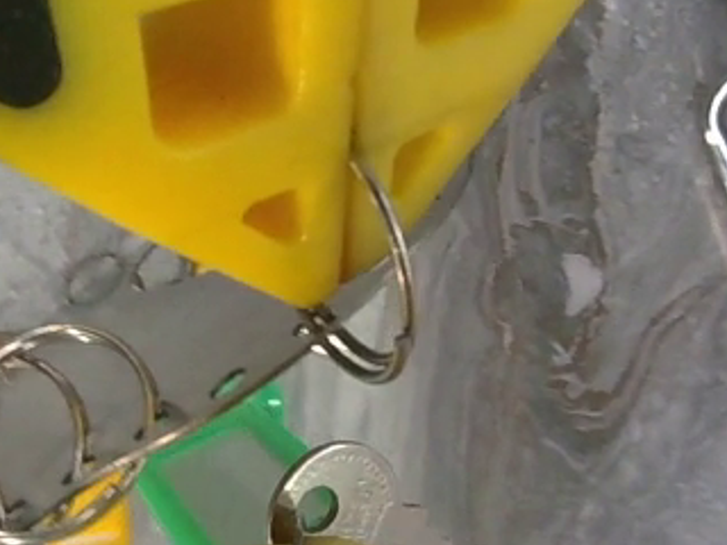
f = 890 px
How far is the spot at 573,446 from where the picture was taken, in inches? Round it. 12
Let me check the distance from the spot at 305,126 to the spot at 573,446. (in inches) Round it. 11
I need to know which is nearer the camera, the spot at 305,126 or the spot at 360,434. spot at 305,126
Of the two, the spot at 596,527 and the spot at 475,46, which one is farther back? spot at 596,527
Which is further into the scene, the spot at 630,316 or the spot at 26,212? spot at 630,316
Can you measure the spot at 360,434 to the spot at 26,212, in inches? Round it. 5
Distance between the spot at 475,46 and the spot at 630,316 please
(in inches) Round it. 11
